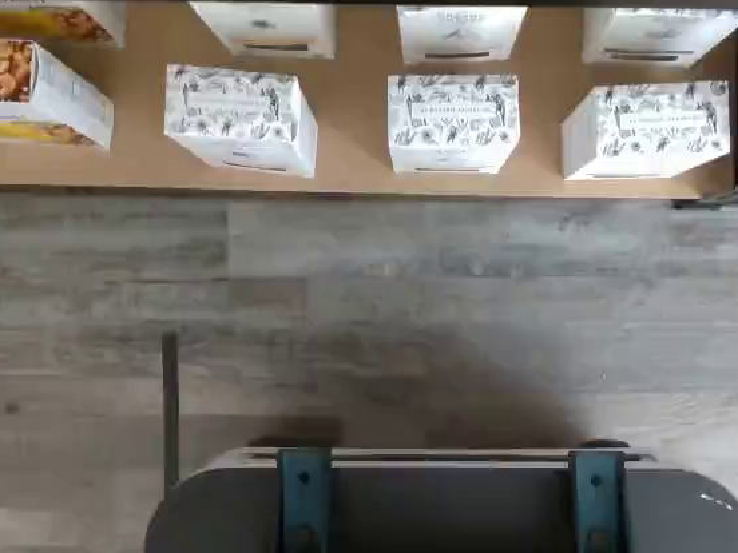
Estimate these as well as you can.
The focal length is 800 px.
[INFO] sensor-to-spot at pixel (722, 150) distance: 76.6 cm
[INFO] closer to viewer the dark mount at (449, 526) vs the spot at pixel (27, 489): the dark mount at (449, 526)
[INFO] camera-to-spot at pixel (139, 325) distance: 100.3 cm
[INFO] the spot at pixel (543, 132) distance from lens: 91.6 cm
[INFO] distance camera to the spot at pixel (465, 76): 77.0 cm
